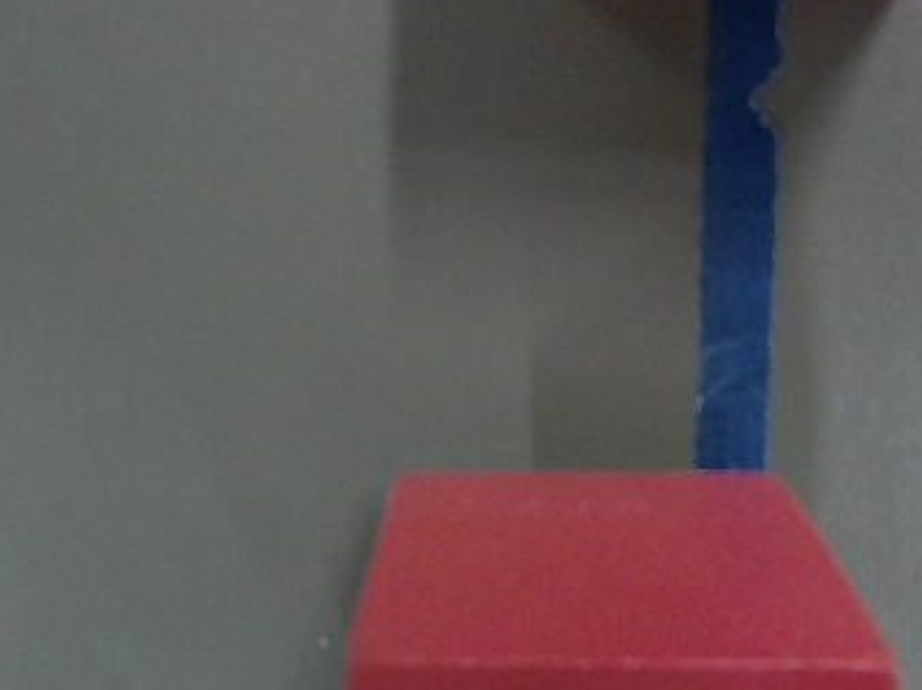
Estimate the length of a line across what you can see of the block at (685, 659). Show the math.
True size ≈ 4.9 cm
Opposite edges: (350, 659), (890, 659)
Size in the image = 890 - 350 = 540 px
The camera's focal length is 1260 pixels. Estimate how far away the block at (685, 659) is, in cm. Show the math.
Depth = focal length × true size / size in the image = 1260 × 4.9 / 540 = 11.4 cm
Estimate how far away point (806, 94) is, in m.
0.170
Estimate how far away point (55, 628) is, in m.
0.191
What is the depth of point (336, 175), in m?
0.177
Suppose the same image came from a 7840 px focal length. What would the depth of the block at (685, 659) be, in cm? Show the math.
Depth = focal length × true size / size in the image = 7840 × 4.9 / 540 = 71.1 cm
